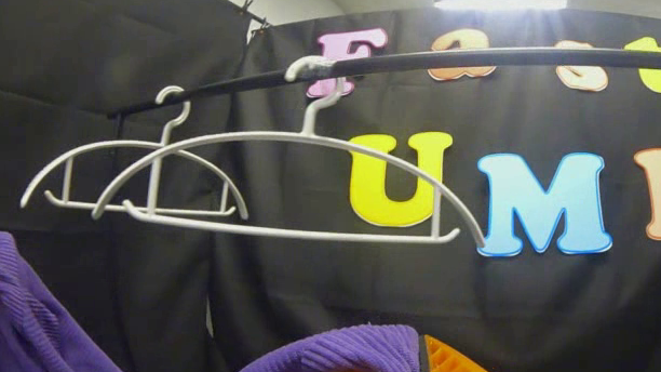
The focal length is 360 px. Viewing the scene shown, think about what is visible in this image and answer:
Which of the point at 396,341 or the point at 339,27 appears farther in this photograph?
the point at 339,27

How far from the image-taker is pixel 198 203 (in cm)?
113.9

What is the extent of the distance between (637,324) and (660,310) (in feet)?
0.27

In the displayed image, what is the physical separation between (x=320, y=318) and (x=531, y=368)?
0.59 m

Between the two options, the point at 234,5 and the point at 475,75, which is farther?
the point at 234,5

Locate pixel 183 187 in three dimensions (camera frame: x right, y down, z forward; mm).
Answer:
(-512, 9, 1120)

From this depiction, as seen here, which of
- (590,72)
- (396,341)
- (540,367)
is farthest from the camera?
(590,72)

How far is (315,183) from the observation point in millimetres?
1074

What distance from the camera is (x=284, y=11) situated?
97.71 inches

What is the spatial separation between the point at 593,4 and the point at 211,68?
3.07 m

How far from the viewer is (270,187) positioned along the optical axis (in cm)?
111.2

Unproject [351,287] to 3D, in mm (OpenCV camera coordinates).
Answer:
(48, 311, 908)

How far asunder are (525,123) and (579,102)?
0.649 feet

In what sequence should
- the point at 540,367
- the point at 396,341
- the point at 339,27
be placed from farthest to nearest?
1. the point at 339,27
2. the point at 540,367
3. the point at 396,341

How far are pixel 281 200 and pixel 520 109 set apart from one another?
797 mm

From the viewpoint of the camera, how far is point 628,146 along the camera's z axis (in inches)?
27.16

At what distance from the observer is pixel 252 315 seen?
3.263ft

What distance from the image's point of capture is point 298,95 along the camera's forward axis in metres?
1.21

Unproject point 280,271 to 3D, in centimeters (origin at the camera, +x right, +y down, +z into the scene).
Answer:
(-15.7, 28.5, 99.7)

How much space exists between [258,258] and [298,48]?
0.90 m

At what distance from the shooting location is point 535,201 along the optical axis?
772mm

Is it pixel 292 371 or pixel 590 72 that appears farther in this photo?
pixel 590 72

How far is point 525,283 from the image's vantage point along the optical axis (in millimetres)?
723
